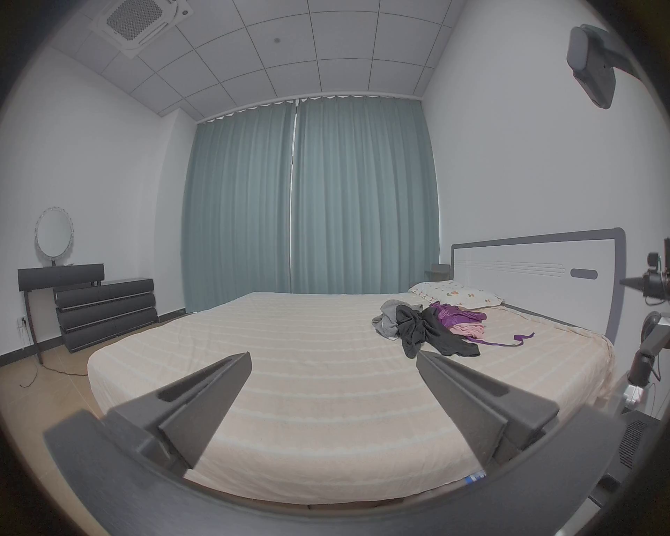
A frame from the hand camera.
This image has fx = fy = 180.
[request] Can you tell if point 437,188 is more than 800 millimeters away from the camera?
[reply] yes
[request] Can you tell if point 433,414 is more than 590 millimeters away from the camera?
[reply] no
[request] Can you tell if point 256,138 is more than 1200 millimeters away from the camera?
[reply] yes
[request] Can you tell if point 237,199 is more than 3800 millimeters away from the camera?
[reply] no
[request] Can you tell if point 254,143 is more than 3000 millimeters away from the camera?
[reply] no
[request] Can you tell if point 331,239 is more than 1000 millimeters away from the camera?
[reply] yes
